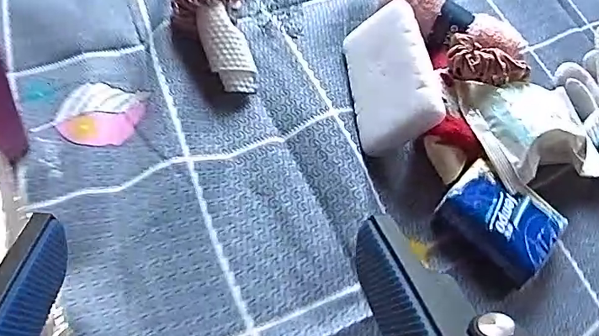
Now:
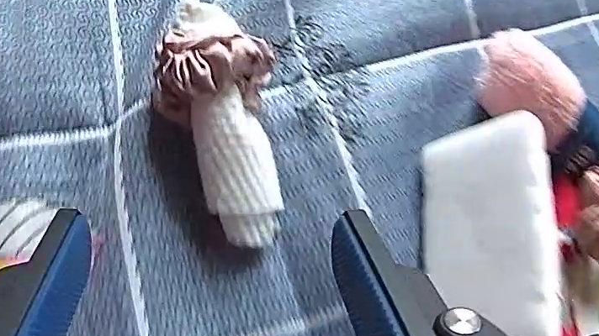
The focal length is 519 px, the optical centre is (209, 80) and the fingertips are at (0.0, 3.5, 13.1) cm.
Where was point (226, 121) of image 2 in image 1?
[217, 18]
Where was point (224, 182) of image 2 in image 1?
[220, 52]
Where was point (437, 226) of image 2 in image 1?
[357, 75]
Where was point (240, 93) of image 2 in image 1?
[224, 6]
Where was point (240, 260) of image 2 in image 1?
[235, 105]
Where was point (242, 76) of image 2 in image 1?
out of view
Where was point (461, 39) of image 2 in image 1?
out of view
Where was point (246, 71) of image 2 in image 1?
out of view
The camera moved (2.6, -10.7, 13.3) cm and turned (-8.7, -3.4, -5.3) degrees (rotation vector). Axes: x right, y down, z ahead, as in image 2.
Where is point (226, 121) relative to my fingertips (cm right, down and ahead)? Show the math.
In image 1: (217, 18)
Lens distortion: small
With the camera's turn undone = (217, 18) rotated by (8.7, 3.4, 5.3) degrees = (258, -62)
Shift in y = -62 - 121 = -183 px
Pixels from centre = -62 - 80 = -142 px
Depth = (focal length * move down - pixels from centre * move ahead) / shift = (519 * (-10.7) - (-142) * 13.3) / (-183) = (-5553.3 - (-1888.6)) / (-183) = -3664.7 / (-183) = 20.0 cm
Right of the camera = (x - centre x) * depth / focal length = (226 - 209) * 20.0 / 519 = 0.7 cm
Down from the camera = (y - centre y) * depth / focal length = (121 - 80) * 20.0 / 519 = 1.6 cm
From the fingertips = (right, down, depth) - fingertips = (0.7, 1.6, 20.0) - (0.0, 3.5, 13.1) = (0.7, -1.9, 6.9) cm
Between the fingers? no
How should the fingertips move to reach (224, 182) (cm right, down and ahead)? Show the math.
In image 1: (220, 52)
Lens distortion: small
With the camera's turn undone = (220, 52) rotated by (8.7, 3.4, 5.3) degrees = (258, -26)
Shift in y = -26 - 182 = -208 px
Pixels from centre = -26 - 80 = -106 px
Depth = (focal length * move down - pixels from centre * move ahead) / shift = (519 * (-10.7) - (-106) * 13.3) / (-208) = (-5553.3 - (-1409.8)) / (-208) = -4143.5 / (-208) = 19.9 cm
Right of the camera = (x - centre x) * depth / focal length = (224 - 209) * 19.9 / 519 = 0.6 cm
Down from the camera = (y - centre y) * depth / focal length = (182 - 80) * 19.9 / 519 = 3.9 cm
From the fingertips = (right, down, depth) - fingertips = (0.6, 3.9, 19.9) - (0.0, 3.5, 13.1) = (0.6, 0.4, 6.8) cm
Between the fingers? no
